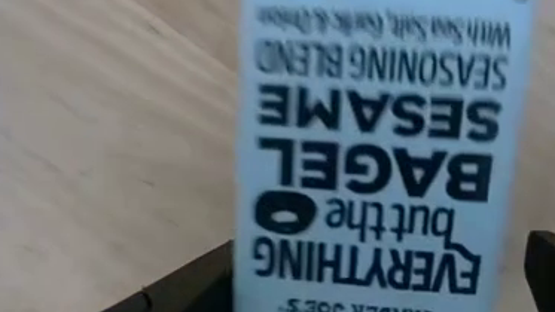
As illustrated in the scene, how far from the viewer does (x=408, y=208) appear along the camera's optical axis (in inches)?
2.70

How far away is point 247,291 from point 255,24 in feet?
0.134

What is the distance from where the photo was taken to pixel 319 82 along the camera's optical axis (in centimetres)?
6.8

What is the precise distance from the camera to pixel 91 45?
0.121 meters

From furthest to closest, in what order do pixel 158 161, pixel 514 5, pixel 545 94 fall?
pixel 158 161
pixel 545 94
pixel 514 5

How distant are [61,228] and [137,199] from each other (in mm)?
23

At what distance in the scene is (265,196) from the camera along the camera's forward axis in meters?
0.073

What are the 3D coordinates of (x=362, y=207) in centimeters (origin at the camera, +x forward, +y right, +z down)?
(7.0, 1.3, 0.8)

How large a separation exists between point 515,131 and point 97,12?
98 mm

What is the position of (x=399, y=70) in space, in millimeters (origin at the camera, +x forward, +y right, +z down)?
(64, 17, -12)

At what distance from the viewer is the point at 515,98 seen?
0.063m

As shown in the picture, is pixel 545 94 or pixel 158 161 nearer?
pixel 545 94

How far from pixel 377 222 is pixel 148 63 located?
2.91 inches

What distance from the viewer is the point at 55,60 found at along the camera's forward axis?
0.406 ft

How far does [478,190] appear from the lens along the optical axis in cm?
6.6

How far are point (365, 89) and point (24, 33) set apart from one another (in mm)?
94

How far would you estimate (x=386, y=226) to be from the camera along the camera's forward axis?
7.0cm

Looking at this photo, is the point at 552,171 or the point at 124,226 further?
the point at 124,226

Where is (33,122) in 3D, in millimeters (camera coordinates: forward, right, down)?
(128, -59, -8)

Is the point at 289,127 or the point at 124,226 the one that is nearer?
the point at 289,127

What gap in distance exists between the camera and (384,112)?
0.066m

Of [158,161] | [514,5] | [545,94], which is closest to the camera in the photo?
[514,5]

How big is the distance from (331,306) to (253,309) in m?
0.012
